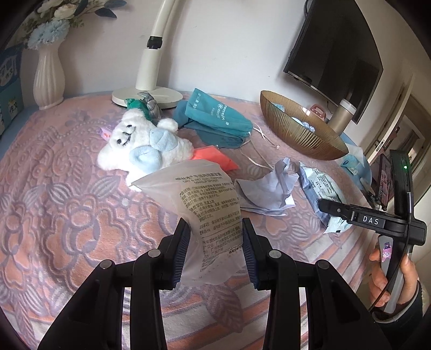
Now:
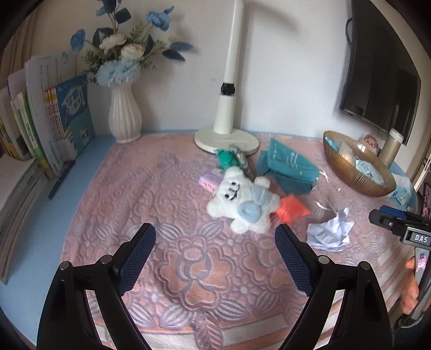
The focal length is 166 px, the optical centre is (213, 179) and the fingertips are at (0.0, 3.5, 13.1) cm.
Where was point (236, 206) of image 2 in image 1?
[128, 152]
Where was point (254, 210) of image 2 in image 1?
[150, 157]
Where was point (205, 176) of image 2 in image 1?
[107, 127]
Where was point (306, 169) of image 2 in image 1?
[236, 121]
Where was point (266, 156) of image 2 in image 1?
[185, 105]
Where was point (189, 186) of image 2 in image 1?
[91, 141]
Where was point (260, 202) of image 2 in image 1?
[159, 145]
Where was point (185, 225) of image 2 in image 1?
[77, 183]
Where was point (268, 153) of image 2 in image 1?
[188, 102]
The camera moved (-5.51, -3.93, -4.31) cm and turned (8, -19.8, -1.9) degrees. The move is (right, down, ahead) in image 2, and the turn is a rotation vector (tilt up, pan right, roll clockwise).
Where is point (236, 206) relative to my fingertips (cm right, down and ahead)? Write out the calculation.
In image 1: (128, 152)
Lens distortion: too large to triangulate
Depth by eye ≈ 20.3 cm
Right of the camera = (x − centre x) × depth / focal length = (236 − 213) × 20.3 / 166 = 2.8 cm
Down from the camera = (y − centre y) × depth / focal length = (206 − 179) × 20.3 / 166 = 3.3 cm
Offset = (right, down, depth) − fingertips = (2.8, 3.3, 20.3) − (0.0, 3.5, 13.1) = (2.8, -0.2, 7.2) cm
Would closing now pinch that exact spot? no
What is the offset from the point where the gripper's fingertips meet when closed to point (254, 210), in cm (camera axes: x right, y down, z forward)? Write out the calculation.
In image 1: (150, 157)
Lens distortion: too large to triangulate
Depth by eye ≈ 19.8 cm
Right of the camera ≈ 5.0 cm
Down from the camera ≈ 3.9 cm
Offset = (right, down, depth) − fingertips = (5.0, 3.9, 19.8) − (0.0, 3.5, 13.1) = (5.0, 0.4, 6.7) cm
Would closing now pinch that exact spot? no
